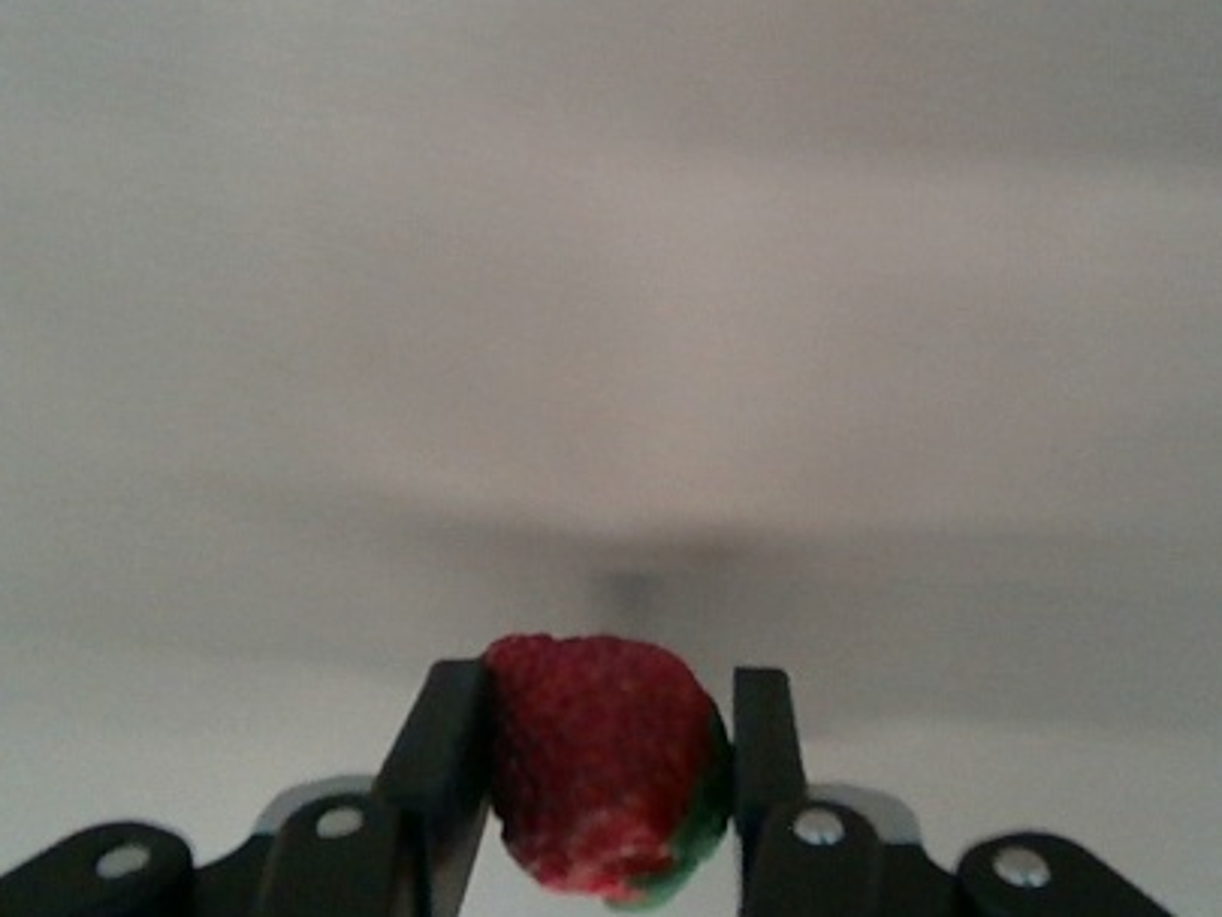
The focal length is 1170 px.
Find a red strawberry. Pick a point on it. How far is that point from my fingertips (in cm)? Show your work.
Where the fingertips would meet: at (615, 734), depth ~ 16.4 cm
Red strawberry: at (614, 755), depth ~ 14.2 cm
Forward = object depth - fingertip depth = 14.2 - 16.4 = -2.2 cm
Right of the fingertips ~ 0.1 cm
Down from the fingertips ~ -0.6 cm
Distance = sqrt(forward**2 + right**2 + down**2) = sqrt((-2.2)**2 + 0.1**2 + (-0.6)**2) = 2.3 cm
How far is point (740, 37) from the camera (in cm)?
14.8
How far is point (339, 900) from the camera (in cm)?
10.5
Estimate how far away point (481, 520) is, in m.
0.181
